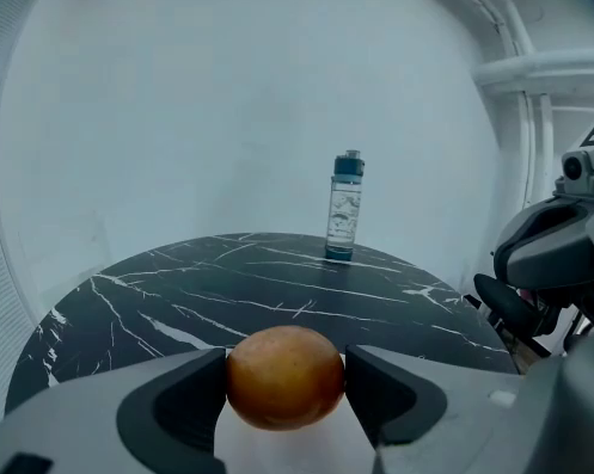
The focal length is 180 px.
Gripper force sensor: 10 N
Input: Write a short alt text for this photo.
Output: A gripper holds a round, orange-brown item in front of a dark, marble-patterned table.
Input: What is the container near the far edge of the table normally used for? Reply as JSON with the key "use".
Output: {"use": "holding water or other drinks"}
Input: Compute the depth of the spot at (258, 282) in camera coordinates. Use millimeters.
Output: Roughly 318 millimetres.
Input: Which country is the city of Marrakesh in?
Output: Morocco
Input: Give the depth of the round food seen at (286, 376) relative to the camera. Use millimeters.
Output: Roughly 80 millimetres.
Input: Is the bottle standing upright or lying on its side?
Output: Standing upright
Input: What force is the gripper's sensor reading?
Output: The gripper's force sensor reads 10 N.
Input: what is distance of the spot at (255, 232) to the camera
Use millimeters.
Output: Roughly 678 millimetres.
